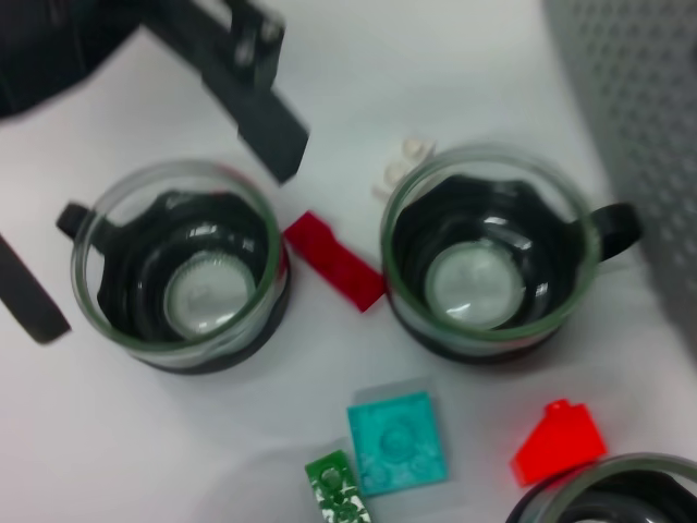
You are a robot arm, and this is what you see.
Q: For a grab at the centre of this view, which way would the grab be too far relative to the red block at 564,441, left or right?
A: left
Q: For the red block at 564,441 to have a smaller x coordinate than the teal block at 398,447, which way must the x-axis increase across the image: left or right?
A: left
